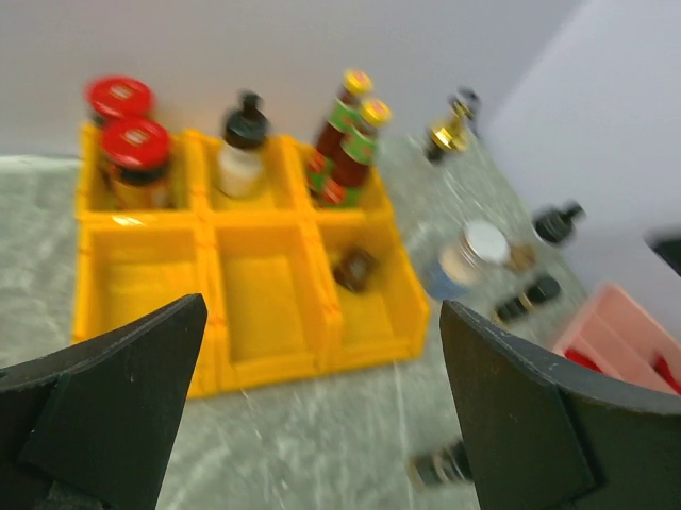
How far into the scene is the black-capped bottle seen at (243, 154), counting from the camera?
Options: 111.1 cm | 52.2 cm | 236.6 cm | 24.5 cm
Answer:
52.2 cm
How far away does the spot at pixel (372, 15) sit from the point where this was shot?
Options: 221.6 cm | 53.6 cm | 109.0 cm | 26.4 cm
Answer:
53.6 cm
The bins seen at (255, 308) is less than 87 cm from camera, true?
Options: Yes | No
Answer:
Yes
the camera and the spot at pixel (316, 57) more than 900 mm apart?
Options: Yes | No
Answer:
No
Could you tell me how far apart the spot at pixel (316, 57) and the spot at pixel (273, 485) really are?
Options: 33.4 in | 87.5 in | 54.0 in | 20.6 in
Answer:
20.6 in
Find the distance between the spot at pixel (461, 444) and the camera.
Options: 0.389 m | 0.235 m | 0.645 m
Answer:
0.389 m
